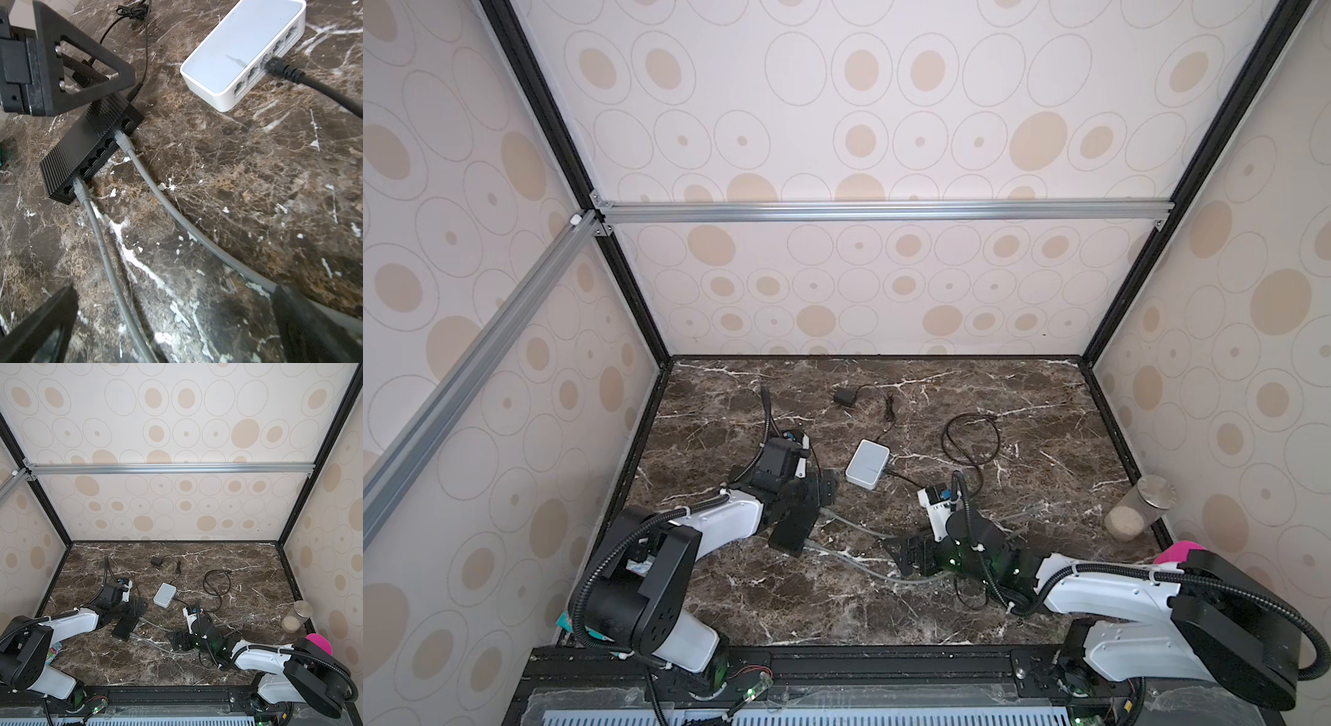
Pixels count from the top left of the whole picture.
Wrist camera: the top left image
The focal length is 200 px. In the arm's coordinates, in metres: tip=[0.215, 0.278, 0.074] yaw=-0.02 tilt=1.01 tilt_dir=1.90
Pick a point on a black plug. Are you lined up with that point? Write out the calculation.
Black plug: pixel (280, 70)
Where the gripper would land, going straight down: (217, 291)
Offset right in the picture ≈ 0.073 m
Offset up in the picture ≈ 0.149 m
Picture right, in the arm's axes = (cos(yaw), sin(yaw)) = (cos(-0.02), sin(-0.02)) = (1.000, -0.020)
Picture up, in the arm's axes = (-sin(yaw), cos(yaw)) = (0.020, 1.000)
Move = offset right · picture right + offset up · picture up = 0.073 · (1.000, -0.020) + 0.149 · (0.020, 1.000) = (0.076, 0.148) m
Target = tip + move = (0.215, 0.278) + (0.076, 0.148) = (0.291, 0.426) m
Distance to move = √(0.076² + 0.148²) = 0.166 m
Lined up (within 0.02 m)? 0.166 ≥ 0.02, so no
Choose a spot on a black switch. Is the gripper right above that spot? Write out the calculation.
Black switch: pixel (90, 147)
Where the gripper would land, going straight down: (217, 291)
Offset right in the picture ≈ -0.127 m
Offset up in the picture ≈ 0.138 m
Picture right, in the arm's axes = (cos(yaw), sin(yaw)) = (cos(-0.02), sin(-0.02)) = (1.000, -0.020)
Picture up, in the arm's axes = (-sin(yaw), cos(yaw)) = (0.020, 1.000)
Move = offset right · picture right + offset up · picture up = -0.127 · (1.000, -0.020) + 0.138 · (0.020, 1.000) = (-0.124, 0.141) m
Target = tip + move = (0.215, 0.278) + (-0.124, 0.141) = (0.091, 0.419) m
Distance to move = √((-0.124)² + 0.141²) = 0.188 m
Lined up (within 0.02 m)? 0.188 ≥ 0.02, so no
